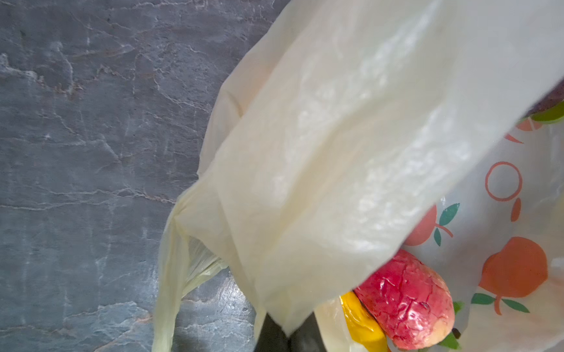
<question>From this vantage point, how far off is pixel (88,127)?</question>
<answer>About 12.6cm.</answer>
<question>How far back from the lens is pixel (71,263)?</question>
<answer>About 12.6cm.</answer>
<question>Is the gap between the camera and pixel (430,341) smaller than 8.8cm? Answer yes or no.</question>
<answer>No.</answer>
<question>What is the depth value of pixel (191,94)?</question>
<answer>About 13.6cm.</answer>
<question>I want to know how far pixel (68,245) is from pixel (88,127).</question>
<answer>About 6.2cm.</answer>
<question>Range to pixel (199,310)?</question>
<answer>About 13.9cm.</answer>
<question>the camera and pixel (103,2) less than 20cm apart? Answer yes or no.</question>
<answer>Yes.</answer>
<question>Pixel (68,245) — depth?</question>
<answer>About 12.6cm.</answer>
